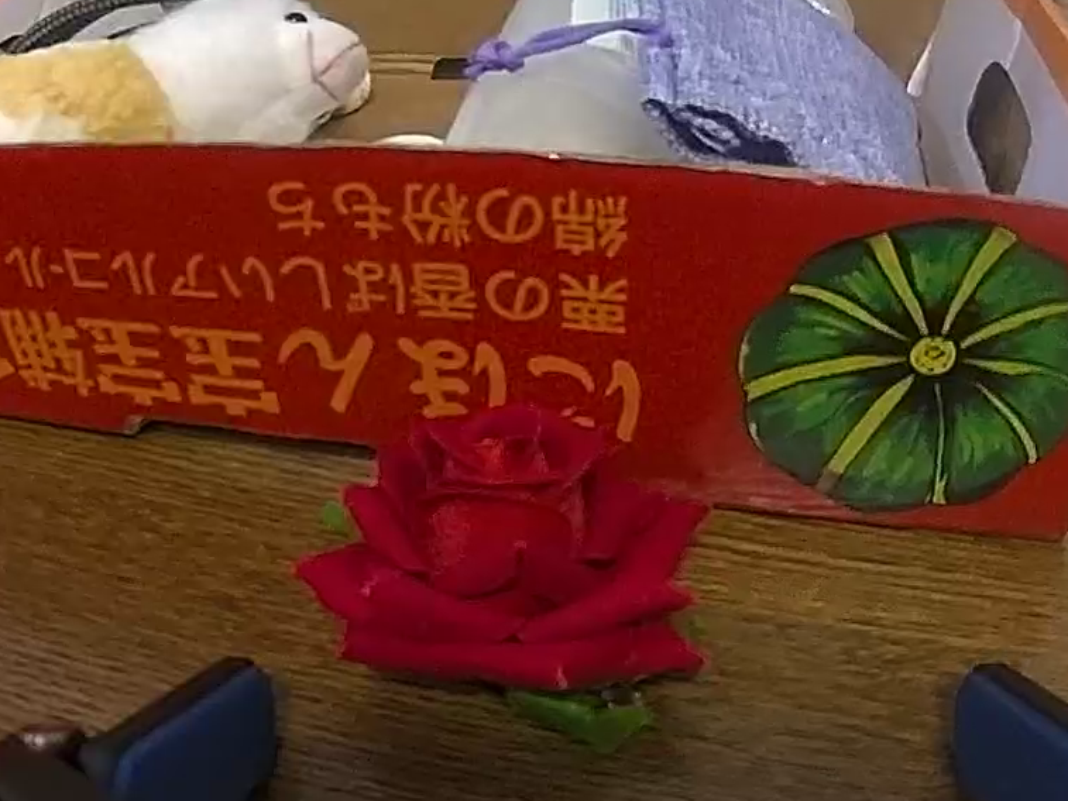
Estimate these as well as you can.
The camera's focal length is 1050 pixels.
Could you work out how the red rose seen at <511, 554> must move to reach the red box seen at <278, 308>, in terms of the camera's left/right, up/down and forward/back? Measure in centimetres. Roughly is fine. Left by 5 centimeters, up by 4 centimeters, forward by 3 centimeters
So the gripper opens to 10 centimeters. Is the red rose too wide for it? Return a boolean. False
